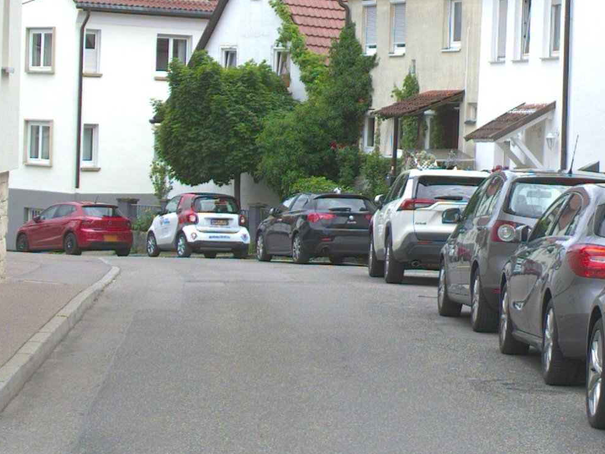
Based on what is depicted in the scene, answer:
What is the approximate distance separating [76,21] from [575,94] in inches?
1053

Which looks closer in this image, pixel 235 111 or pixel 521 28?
pixel 521 28

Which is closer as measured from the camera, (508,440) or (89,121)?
(508,440)

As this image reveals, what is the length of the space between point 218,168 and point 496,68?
1152cm

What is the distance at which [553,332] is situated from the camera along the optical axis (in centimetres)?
1473

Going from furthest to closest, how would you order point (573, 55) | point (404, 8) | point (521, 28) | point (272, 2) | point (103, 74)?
1. point (103, 74)
2. point (272, 2)
3. point (404, 8)
4. point (521, 28)
5. point (573, 55)

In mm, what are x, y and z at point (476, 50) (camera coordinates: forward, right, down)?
(46691, 3848, -3893)

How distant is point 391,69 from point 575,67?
1073 cm

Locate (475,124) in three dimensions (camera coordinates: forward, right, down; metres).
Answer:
(46.91, 3.86, -2.27)

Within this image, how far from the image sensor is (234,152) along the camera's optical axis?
54.5 metres

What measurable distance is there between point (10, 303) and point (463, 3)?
28011 mm

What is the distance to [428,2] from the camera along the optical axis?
48.9 m

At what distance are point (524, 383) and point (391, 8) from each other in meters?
36.9

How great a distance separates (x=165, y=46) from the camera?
65628 mm

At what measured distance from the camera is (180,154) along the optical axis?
56450mm

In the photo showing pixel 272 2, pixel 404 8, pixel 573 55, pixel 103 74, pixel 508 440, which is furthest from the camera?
pixel 103 74

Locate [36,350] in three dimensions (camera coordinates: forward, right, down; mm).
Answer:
(15533, -1942, 898)

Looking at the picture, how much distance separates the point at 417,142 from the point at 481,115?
399 cm

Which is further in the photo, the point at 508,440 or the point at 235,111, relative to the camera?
the point at 235,111

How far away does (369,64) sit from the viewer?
51.9m

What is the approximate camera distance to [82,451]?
440 inches

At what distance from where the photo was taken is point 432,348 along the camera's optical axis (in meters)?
17.6

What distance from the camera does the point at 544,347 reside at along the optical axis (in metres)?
16.8
